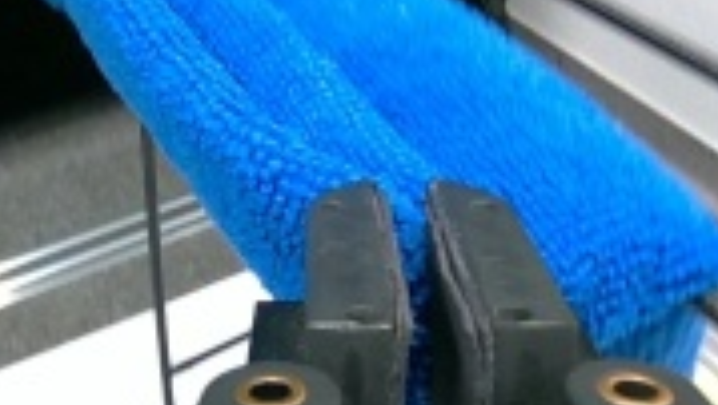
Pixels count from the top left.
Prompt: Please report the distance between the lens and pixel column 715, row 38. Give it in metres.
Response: 1.450 metres from the camera.

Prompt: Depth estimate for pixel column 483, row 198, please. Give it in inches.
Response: 3.9 inches from the camera.

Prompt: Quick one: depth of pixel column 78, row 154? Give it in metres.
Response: Close to 1.514 metres.

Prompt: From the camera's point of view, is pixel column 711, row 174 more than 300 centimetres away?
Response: No.

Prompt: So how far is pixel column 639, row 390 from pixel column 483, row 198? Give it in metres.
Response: Somewhere around 0.034 metres.

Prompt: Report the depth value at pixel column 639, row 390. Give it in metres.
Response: 0.070 metres from the camera.

